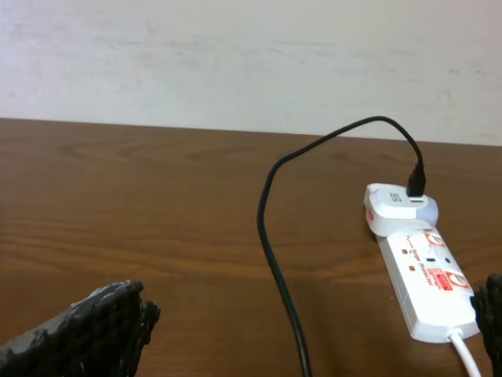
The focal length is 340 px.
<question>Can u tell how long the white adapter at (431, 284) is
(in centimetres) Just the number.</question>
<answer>15.4</answer>
